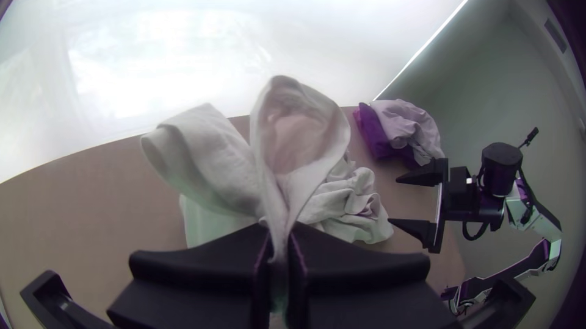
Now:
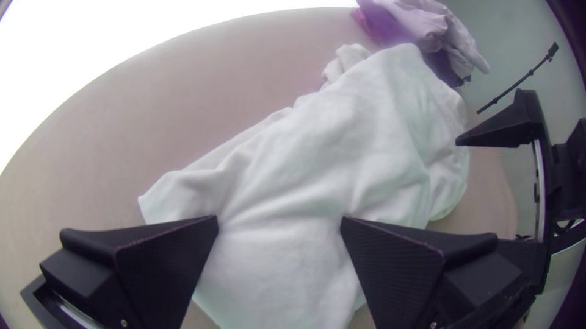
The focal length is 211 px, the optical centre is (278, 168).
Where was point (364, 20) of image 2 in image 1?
[360, 121]
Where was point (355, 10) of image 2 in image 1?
[357, 111]
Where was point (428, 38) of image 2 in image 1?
[396, 140]
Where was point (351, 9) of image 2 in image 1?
[355, 109]
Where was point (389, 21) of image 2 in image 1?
[375, 125]
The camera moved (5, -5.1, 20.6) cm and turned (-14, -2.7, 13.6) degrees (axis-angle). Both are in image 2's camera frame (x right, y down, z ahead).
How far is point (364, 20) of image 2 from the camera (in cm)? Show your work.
In image 1: (360, 121)
Lens distortion: too large to triangulate
Estimated depth: about 27.5 cm
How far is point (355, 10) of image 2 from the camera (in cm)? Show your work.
In image 1: (357, 111)
Lens distortion: too large to triangulate
Estimated depth: about 29.0 cm
